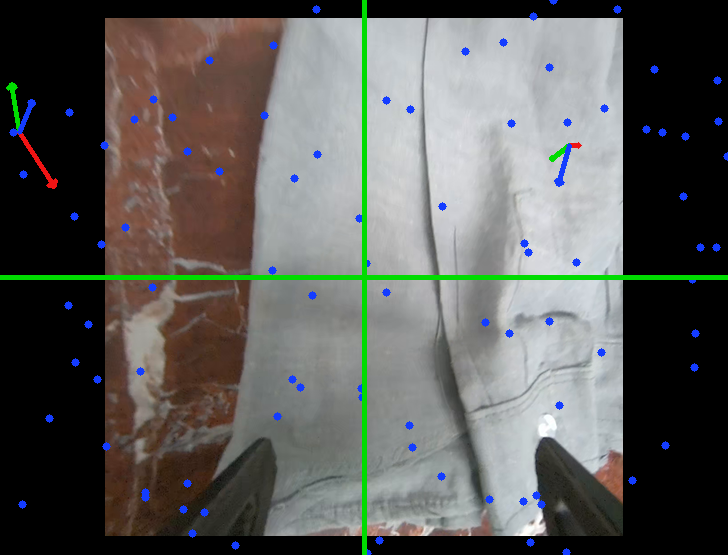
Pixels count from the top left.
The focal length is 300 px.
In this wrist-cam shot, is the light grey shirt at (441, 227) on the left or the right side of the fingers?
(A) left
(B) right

(B) right

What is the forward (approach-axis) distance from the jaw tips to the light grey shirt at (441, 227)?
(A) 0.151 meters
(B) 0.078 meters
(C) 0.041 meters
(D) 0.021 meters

(B) 0.078 meters

